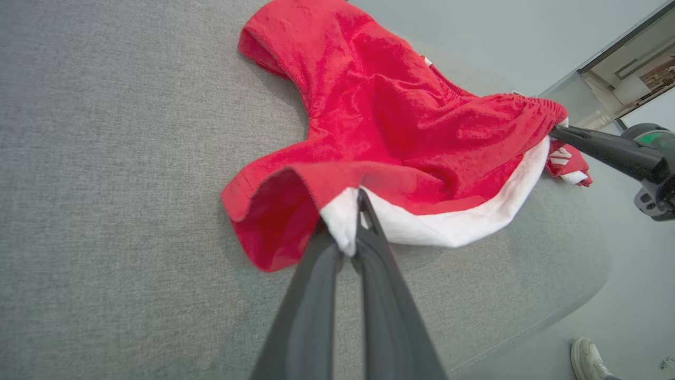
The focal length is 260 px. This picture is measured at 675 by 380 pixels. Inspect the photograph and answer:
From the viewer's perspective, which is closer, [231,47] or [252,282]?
[252,282]

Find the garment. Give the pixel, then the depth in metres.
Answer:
(401,115), 0.242 metres

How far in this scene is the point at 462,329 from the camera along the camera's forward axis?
0.743 ft

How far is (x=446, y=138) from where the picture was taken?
0.736ft

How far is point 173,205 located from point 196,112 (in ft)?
0.240

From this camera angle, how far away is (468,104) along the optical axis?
220 millimetres

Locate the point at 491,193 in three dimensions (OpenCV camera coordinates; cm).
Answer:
(12.7, 1.0, 21.0)

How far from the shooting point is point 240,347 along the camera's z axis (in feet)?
0.482

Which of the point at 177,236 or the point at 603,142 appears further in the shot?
the point at 603,142

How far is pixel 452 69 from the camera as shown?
0.448m

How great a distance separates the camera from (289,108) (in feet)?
0.748

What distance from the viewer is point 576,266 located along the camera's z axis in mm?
364

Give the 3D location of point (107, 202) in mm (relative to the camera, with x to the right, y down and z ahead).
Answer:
(-132, 12, 142)

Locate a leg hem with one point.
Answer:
(343,221)

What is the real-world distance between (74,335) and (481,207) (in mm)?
255

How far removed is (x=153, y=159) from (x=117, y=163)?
1.9 cm

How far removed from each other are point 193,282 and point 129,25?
0.209 m

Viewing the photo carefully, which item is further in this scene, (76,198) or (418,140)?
(418,140)

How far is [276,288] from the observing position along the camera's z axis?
165 mm
